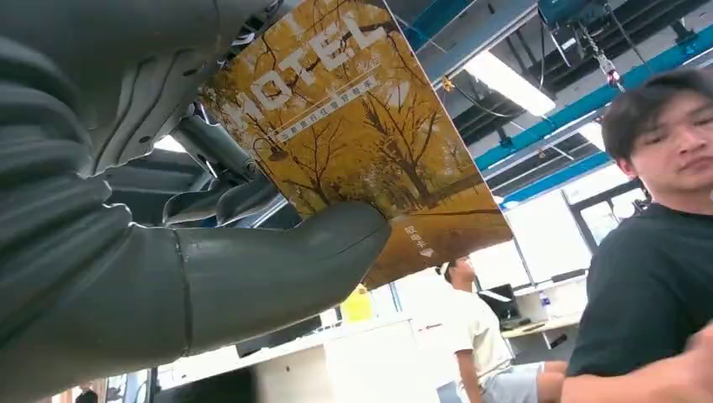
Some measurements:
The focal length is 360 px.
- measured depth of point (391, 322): 59.3 centimetres
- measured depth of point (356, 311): 62.3 centimetres
